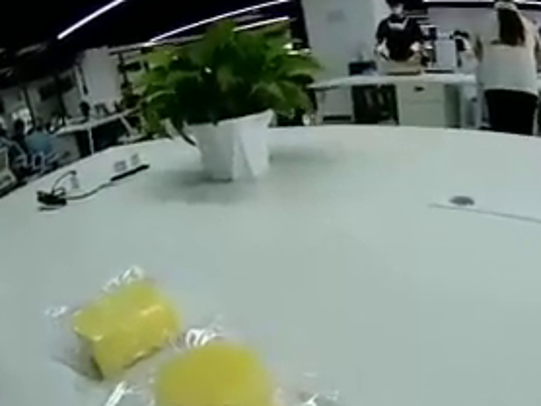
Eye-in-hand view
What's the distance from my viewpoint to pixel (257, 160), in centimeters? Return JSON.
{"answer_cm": 84}
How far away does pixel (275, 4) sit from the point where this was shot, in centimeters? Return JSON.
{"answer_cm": 592}
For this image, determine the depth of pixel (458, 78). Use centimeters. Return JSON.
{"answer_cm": 299}
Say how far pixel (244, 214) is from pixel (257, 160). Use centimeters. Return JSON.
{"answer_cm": 23}
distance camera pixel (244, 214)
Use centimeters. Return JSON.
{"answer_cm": 64}
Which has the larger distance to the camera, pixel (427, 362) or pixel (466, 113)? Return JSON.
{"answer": "pixel (466, 113)"}
